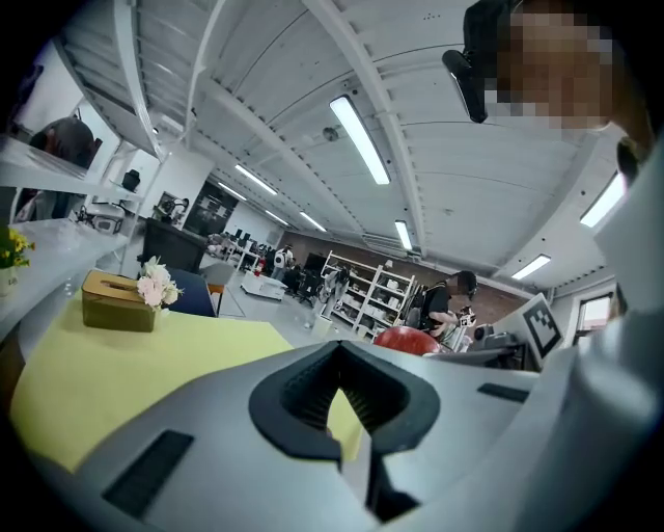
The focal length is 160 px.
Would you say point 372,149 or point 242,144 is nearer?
point 372,149

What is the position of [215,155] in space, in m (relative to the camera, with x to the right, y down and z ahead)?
(-3.263, -2.987, 3.157)

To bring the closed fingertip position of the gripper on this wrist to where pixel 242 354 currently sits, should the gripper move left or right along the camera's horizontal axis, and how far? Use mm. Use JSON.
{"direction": "left", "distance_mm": 319}

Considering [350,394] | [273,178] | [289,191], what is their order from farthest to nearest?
[289,191]
[273,178]
[350,394]

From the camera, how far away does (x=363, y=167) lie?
2.343m

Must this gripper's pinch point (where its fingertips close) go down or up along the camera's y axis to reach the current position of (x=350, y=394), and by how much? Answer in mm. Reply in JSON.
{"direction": "down", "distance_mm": 34}

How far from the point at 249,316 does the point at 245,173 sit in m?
3.199

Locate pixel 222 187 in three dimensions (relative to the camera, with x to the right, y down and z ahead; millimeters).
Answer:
(-3686, -2533, 4221)

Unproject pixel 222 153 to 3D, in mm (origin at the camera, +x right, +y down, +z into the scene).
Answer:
(-2967, -2948, 3112)

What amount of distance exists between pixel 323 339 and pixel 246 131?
13.918ft

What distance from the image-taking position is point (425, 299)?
54.61 inches

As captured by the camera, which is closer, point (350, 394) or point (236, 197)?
point (350, 394)

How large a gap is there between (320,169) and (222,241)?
3.788m

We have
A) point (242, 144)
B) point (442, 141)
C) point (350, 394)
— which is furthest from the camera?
point (242, 144)

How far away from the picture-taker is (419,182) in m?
2.078

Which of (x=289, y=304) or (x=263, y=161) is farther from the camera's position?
(x=289, y=304)

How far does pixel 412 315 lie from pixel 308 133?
2848 millimetres

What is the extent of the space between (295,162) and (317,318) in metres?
2.954

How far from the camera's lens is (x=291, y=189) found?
417.4 centimetres

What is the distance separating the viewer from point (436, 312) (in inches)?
48.64

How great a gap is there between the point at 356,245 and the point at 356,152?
3379 mm

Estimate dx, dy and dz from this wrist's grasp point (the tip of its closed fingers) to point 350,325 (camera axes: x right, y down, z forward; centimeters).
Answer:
(46.2, 179.9, 442.4)

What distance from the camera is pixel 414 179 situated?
200.0cm

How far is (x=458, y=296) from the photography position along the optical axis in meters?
1.306

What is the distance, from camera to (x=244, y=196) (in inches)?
174.40

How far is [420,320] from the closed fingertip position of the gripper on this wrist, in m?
1.576

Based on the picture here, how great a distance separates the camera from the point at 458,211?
7.168 feet
